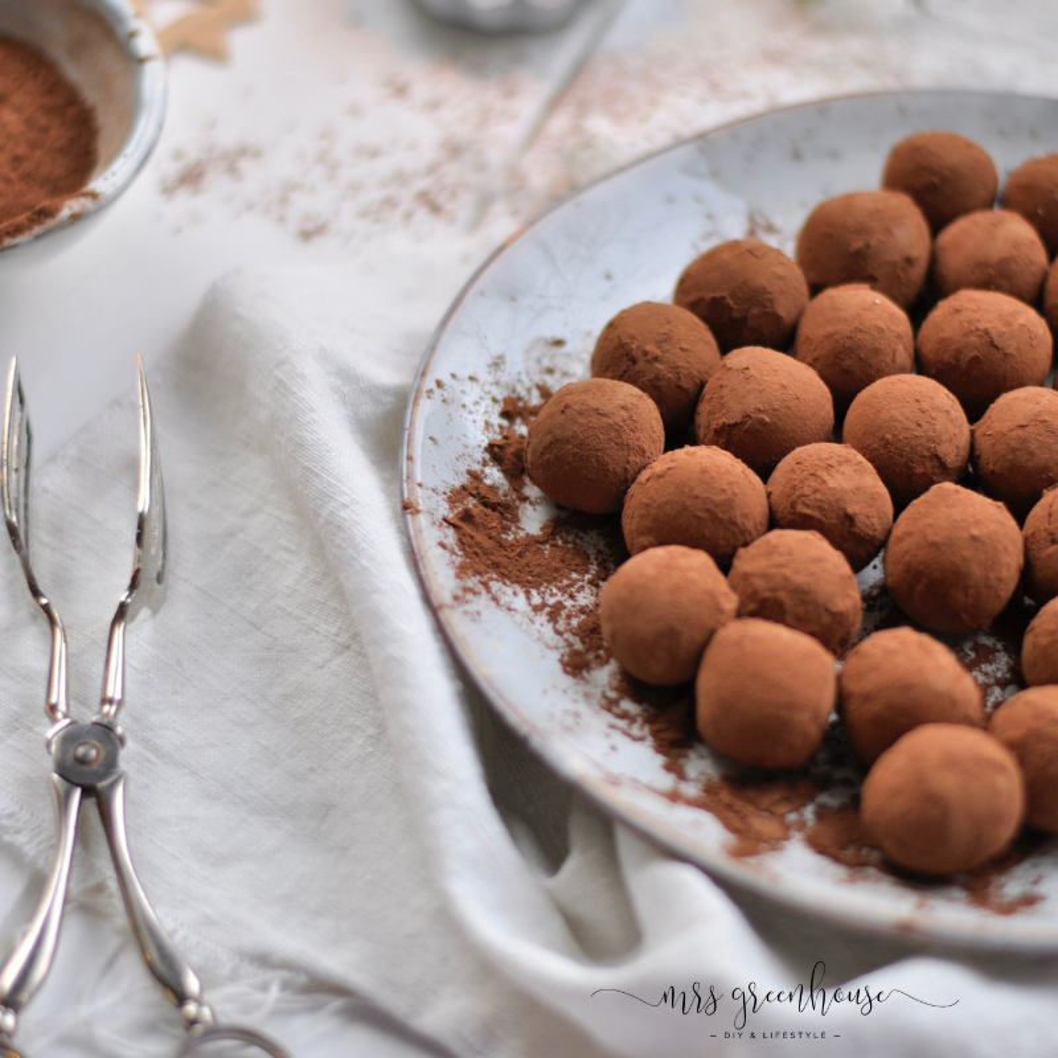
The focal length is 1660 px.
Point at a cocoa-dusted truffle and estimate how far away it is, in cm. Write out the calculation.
Pixel: (943, 799)
Edges: (861, 819), (1022, 779)
Apparent size = √((1022 − 861)² + (819 − 779)²) = 166 px
True size ≈ 2.8 cm
Depth = focal length × true size / apparent size = 1660 × 2.8 / 166 = 28.0 cm
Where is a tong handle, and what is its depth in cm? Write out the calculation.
Pixel: (146, 915)
Edges: (98, 788), (193, 1026)
Apparent size = √((193 − 98)² + (1026 − 788)²) = 256 px
True size ≈ 4.4 cm
Depth = focal length × true size / apparent size = 1660 × 4.4 / 256 = 28.5 cm
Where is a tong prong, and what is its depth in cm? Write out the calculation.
Pixel: (142, 557)
Edges: (113, 721), (139, 356)
Apparent size = √((139 − 113)² + (721 − 356)²) = 366 px
True size ≈ 7.5 cm
Depth = focal length × true size / apparent size = 1660 × 7.5 / 366 = 34.0 cm
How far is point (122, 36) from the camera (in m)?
0.406
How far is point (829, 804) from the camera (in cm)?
29.8
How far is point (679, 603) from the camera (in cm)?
29.9
